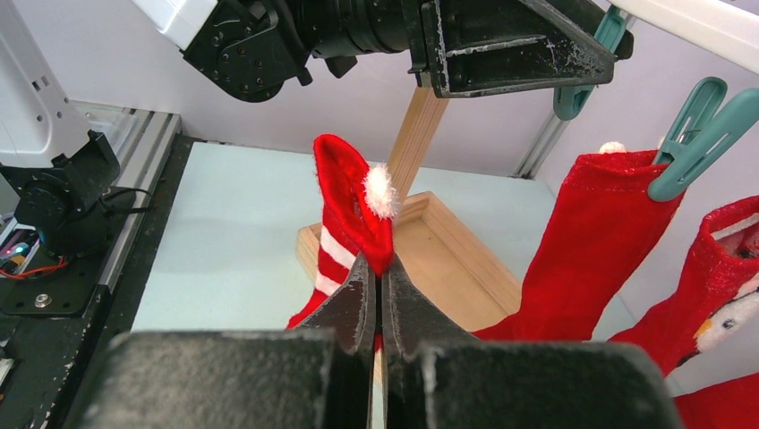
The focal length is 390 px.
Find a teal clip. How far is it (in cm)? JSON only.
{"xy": [704, 131], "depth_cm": 16.0}
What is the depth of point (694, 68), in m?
0.55
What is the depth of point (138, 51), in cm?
61.0
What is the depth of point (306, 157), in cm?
69.8
